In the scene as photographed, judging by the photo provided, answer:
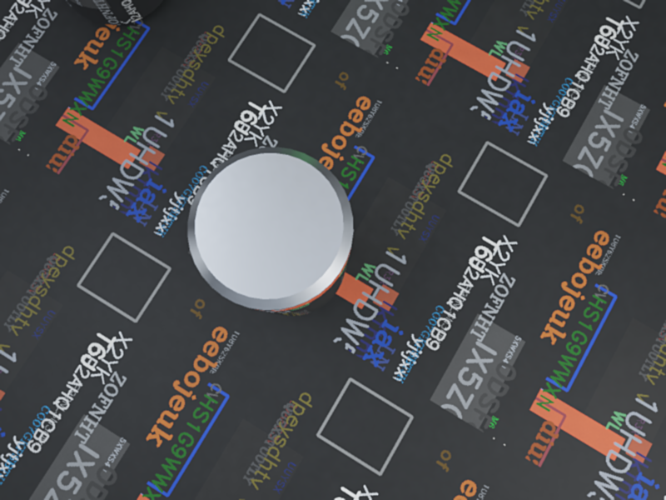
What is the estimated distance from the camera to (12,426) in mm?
311

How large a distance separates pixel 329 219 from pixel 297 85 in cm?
16.9

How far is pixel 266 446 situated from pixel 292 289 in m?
0.15

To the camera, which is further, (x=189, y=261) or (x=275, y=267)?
(x=189, y=261)

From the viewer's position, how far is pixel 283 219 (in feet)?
0.67

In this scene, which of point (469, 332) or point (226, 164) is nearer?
point (226, 164)

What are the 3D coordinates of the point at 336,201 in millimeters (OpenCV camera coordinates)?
(1, -19, 206)

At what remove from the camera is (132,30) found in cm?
34.8

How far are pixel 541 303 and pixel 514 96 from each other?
135 mm

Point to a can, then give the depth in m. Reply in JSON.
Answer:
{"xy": [272, 231], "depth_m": 0.204}

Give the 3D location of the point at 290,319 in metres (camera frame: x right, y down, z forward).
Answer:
(-0.026, 0.042, 0.320)

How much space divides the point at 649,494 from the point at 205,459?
261mm

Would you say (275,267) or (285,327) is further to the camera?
(285,327)

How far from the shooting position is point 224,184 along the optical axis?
0.21 metres

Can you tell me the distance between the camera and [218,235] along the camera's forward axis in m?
0.20

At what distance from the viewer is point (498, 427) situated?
0.31m

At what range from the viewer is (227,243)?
0.20 meters

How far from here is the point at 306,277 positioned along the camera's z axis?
20.2 centimetres
